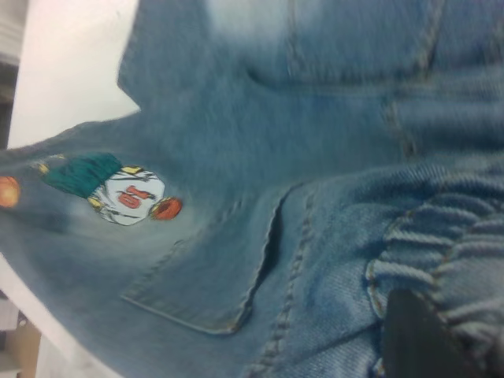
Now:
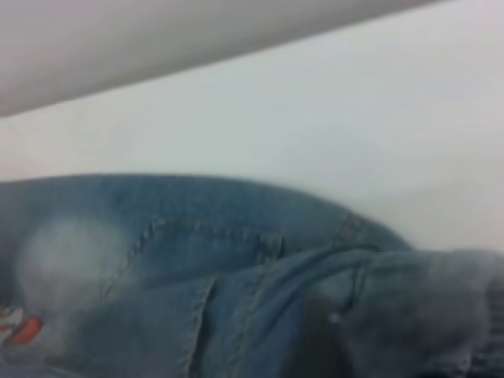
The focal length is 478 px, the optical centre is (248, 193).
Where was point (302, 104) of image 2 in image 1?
out of view
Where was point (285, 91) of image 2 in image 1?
out of view
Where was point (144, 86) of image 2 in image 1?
out of view
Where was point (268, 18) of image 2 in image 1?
out of view
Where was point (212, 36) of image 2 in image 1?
out of view
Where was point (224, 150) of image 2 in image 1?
out of view
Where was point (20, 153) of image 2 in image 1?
out of view
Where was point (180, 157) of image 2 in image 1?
out of view
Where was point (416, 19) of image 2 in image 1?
out of view
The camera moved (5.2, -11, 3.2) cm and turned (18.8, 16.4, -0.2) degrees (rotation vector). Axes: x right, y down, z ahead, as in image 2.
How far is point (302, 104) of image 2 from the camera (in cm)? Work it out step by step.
Match in image 1: out of view, so can't triangulate
Depth ~ 30.4 cm
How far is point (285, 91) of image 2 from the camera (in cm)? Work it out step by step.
Match in image 1: out of view, so can't triangulate
Depth ~ 31.5 cm
